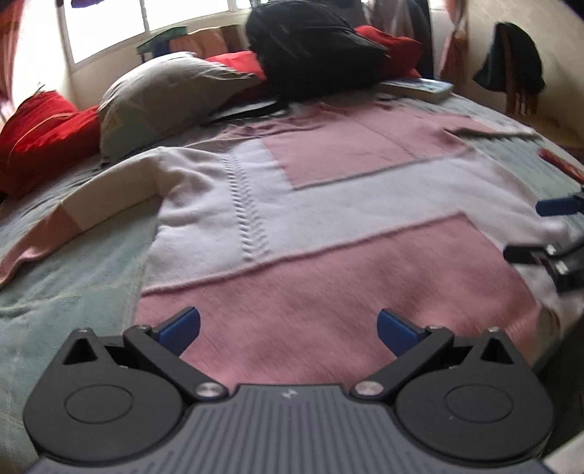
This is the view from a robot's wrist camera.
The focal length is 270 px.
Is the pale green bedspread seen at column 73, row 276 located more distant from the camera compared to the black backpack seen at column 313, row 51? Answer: no
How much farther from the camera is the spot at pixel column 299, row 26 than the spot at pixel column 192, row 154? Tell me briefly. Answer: 16.1 cm behind.
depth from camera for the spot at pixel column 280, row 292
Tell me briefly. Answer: Around 18.4 cm.
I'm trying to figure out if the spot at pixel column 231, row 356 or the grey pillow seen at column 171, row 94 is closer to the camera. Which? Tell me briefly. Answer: Closer: the spot at pixel column 231, row 356
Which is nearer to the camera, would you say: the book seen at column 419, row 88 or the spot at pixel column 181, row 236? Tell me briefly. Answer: The spot at pixel column 181, row 236 is closer to the camera.
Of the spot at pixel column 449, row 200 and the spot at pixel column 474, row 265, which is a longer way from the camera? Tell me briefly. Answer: My answer is the spot at pixel column 449, row 200.
